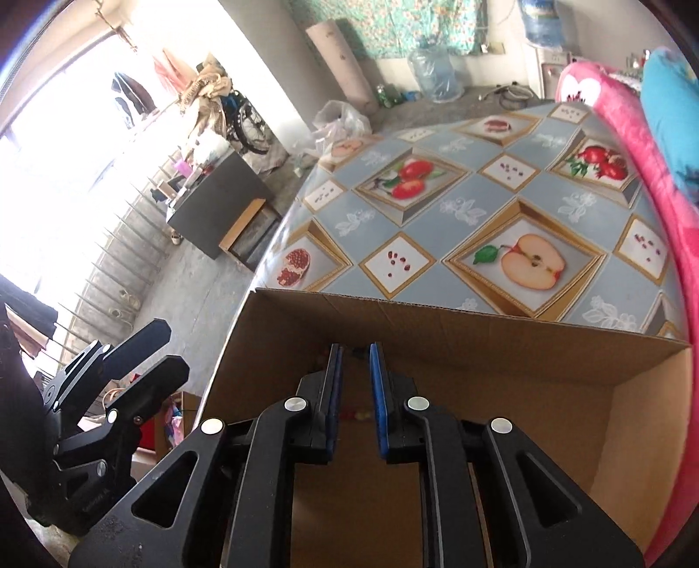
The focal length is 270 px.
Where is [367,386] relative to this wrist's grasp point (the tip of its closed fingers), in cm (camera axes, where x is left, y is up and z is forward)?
(-0.6, -3.9, 6.7)

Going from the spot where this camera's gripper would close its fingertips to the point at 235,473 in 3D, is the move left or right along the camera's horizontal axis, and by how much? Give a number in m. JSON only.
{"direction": "left", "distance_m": 0.036}

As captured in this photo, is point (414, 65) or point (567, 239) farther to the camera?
point (414, 65)

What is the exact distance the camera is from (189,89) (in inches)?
48.85

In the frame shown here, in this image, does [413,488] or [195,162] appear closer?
[413,488]

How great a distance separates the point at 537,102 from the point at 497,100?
0.811ft

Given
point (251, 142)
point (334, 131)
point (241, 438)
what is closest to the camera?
point (241, 438)

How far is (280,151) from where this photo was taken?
1.702 metres

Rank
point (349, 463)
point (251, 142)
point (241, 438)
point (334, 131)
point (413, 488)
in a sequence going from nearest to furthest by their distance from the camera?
1. point (241, 438)
2. point (413, 488)
3. point (349, 463)
4. point (334, 131)
5. point (251, 142)

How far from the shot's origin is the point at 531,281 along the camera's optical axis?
0.174 meters

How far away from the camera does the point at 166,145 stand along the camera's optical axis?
1.711 meters

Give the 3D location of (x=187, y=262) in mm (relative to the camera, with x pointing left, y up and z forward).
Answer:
(1223, 184, 1661)

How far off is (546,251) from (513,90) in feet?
5.685

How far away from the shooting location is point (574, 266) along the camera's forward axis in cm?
16.0

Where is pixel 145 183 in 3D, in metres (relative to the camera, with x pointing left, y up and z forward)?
(1.837, 0.909, 1.660)

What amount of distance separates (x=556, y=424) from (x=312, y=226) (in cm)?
32.2

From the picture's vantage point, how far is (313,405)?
0.079m

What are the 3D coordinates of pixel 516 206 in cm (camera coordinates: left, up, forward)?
(-15.1, 7.7, 21.4)

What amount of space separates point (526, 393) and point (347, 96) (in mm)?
1939

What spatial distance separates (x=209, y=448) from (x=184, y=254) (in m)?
2.210

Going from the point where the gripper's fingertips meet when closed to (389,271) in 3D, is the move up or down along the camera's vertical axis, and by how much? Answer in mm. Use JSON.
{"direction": "up", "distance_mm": 51}

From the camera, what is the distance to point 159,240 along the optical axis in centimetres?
190.7

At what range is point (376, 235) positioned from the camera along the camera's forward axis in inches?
10.79

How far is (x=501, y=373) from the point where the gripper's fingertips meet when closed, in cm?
10.1

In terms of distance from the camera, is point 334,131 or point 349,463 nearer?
point 349,463

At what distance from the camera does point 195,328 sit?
47.99 inches

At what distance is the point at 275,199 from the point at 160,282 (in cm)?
130.2
